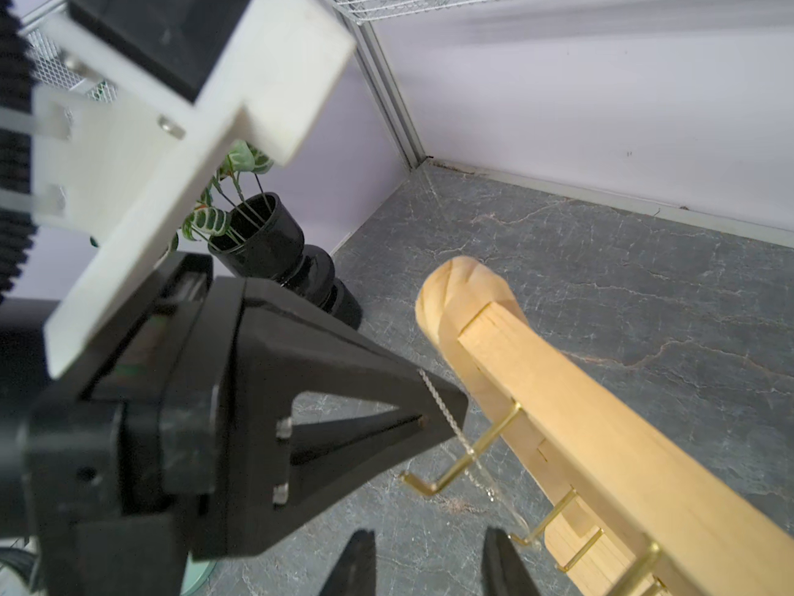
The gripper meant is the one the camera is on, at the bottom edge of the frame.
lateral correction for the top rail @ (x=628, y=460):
right
